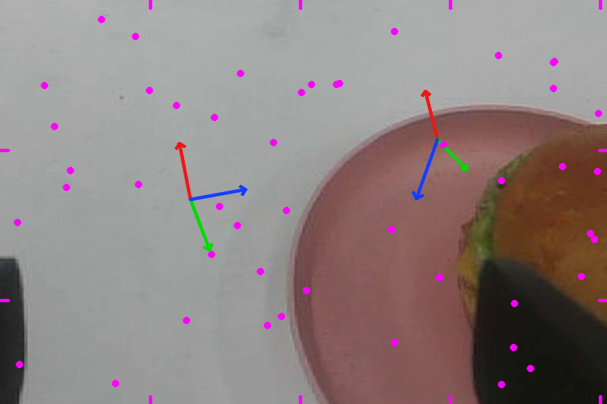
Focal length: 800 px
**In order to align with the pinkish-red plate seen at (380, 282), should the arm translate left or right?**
right

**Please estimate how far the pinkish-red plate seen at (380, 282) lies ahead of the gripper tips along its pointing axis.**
214 millimeters

